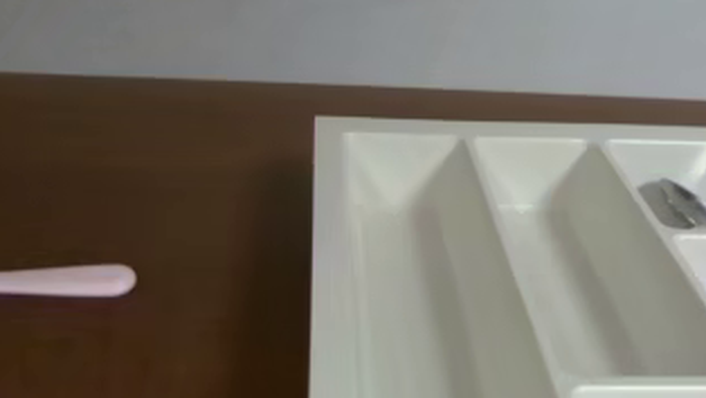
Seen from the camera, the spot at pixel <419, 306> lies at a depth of 38.2 cm.
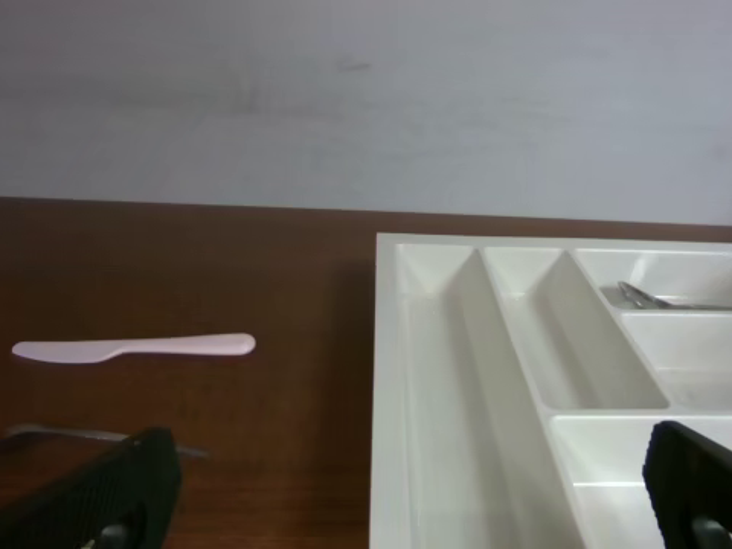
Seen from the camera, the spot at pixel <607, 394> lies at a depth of 33.0 cm.
